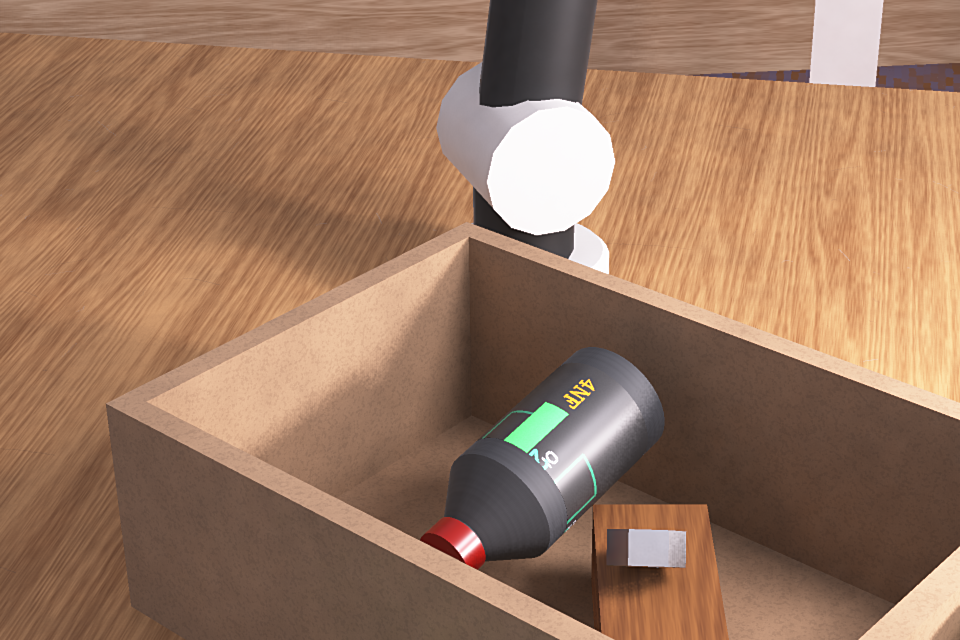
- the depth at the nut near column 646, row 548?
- approximately 33.8 inches
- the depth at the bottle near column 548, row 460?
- approximately 35.3 inches
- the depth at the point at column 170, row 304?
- approximately 48.6 inches
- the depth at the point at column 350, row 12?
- approximately 136.7 inches
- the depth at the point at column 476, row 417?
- approximately 43.2 inches
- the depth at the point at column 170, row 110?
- approximately 60.3 inches
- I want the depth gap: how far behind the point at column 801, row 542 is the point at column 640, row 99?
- approximately 22.8 inches
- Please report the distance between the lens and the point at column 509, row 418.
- approximately 36.2 inches
